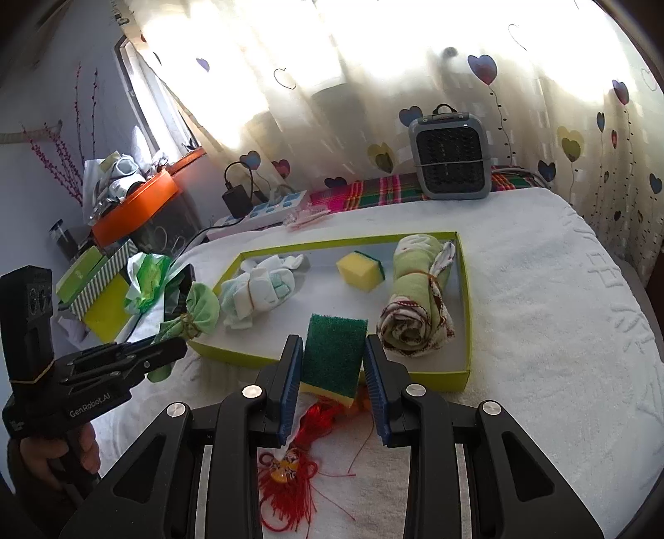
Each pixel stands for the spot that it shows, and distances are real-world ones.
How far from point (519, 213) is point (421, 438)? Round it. 13 inches
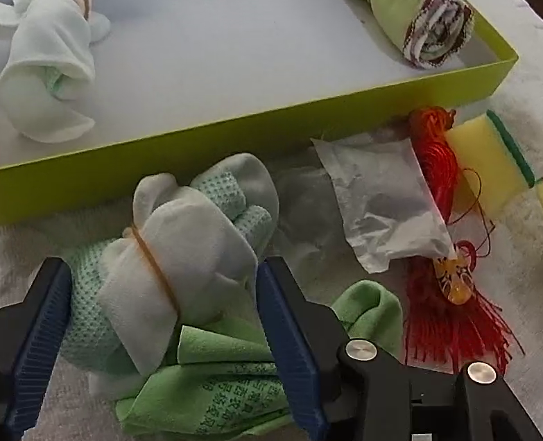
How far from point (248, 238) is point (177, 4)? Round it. 6 inches
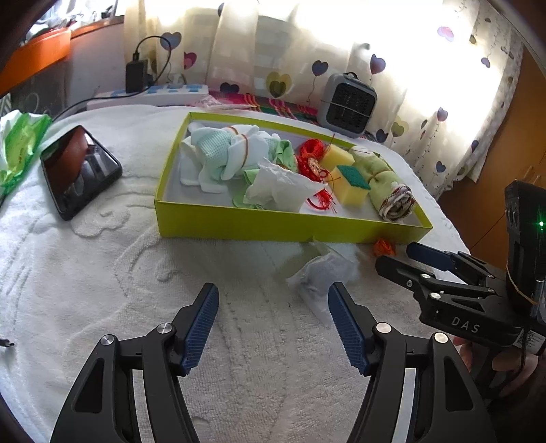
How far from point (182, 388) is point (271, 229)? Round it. 5 inches
